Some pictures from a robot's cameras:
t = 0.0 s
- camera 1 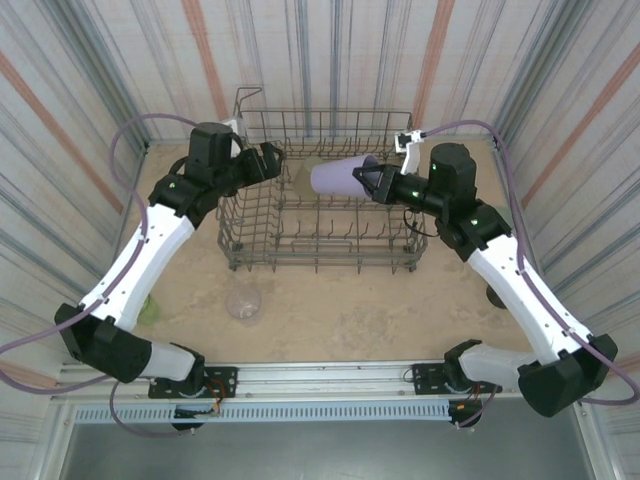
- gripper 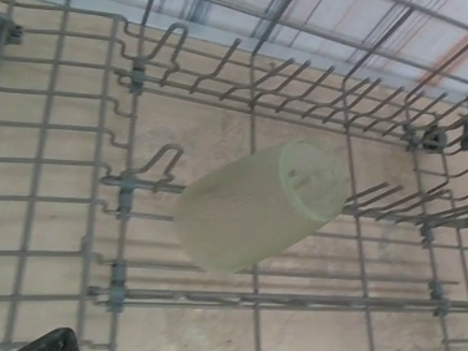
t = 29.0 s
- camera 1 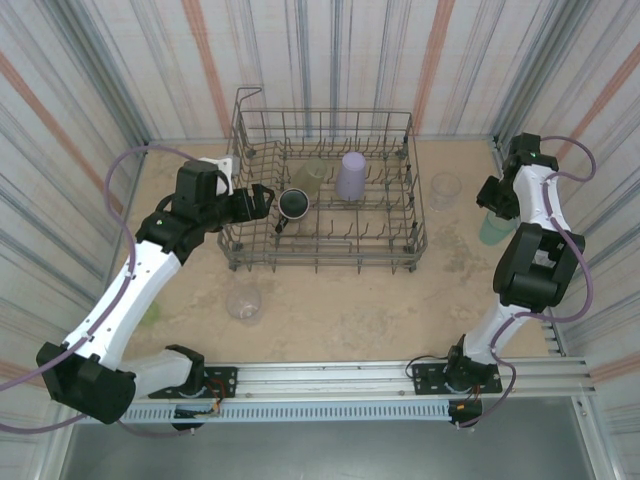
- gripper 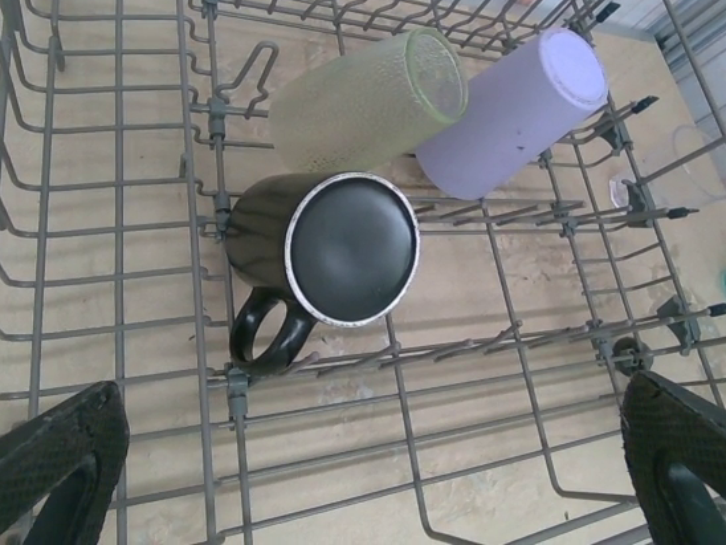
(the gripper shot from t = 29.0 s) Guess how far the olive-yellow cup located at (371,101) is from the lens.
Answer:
Around 295 mm.
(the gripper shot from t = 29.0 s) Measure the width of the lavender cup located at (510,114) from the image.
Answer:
69 mm or so.
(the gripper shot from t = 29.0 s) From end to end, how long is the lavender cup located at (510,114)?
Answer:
Estimated 143 mm.
